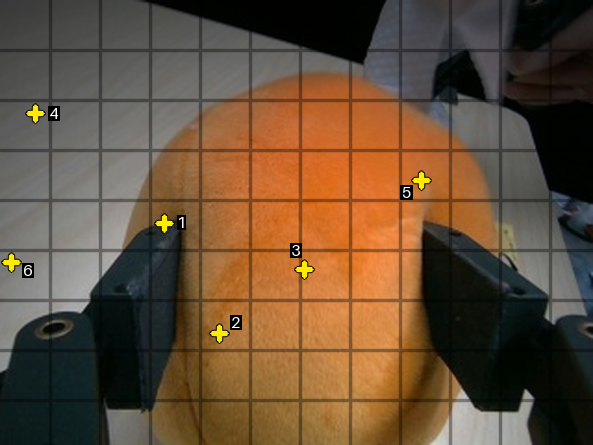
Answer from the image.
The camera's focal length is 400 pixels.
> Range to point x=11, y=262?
Roughly 0.170 m.
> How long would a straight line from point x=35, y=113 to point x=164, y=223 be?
Roughly 0.238 m.
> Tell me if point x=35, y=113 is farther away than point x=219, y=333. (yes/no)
Yes.
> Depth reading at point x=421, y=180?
Roughly 0.098 m.
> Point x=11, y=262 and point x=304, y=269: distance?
Roughly 0.157 m.
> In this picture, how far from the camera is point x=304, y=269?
Roughly 0.082 m.
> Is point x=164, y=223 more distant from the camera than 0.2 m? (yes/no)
No.
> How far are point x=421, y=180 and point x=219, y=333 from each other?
Roughly 0.058 m.
